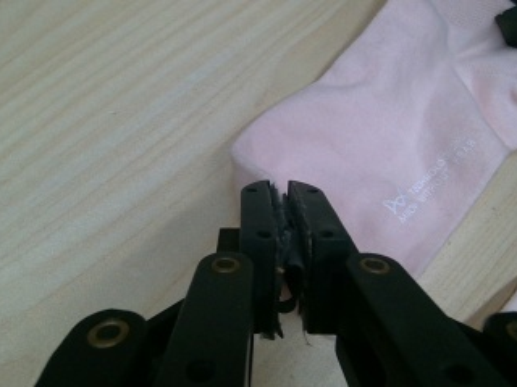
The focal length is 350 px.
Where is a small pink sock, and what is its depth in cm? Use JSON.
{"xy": [398, 133], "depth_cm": 12.7}
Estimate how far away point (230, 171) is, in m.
0.13
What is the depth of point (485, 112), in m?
0.15
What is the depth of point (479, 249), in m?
0.14
